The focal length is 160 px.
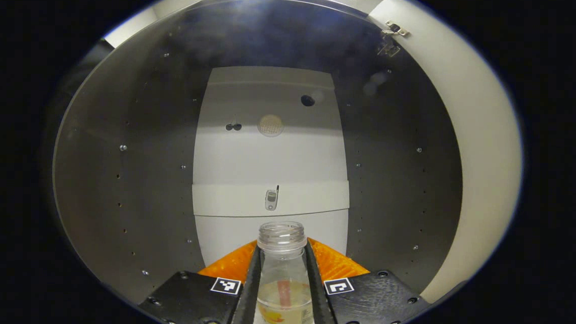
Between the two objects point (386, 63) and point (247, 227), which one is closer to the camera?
point (386, 63)

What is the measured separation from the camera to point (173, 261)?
0.508 feet

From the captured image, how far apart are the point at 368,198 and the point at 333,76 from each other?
39.5cm

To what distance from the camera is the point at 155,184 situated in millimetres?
162

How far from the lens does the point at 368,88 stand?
261mm

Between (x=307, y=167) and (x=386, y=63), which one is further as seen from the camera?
(x=307, y=167)

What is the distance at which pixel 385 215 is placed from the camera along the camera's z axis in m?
0.224

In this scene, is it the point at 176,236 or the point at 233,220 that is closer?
the point at 176,236

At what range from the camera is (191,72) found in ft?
0.768

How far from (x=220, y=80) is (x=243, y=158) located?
25.5 centimetres

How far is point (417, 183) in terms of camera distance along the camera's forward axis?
16.5 cm

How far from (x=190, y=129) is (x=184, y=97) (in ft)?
0.264

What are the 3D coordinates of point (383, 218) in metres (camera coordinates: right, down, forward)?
(0.166, 0.109, 0.229)

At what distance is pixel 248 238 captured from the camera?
301 mm

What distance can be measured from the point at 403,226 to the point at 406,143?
13.9 centimetres

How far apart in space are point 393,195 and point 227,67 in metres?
0.516

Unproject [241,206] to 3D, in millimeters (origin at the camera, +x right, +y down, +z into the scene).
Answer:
(-97, 104, 311)

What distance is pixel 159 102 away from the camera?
0.157 meters

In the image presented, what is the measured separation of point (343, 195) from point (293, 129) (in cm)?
21.1

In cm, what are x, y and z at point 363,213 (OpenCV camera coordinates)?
(15.5, 11.8, 29.2)

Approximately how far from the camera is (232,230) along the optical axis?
297 mm
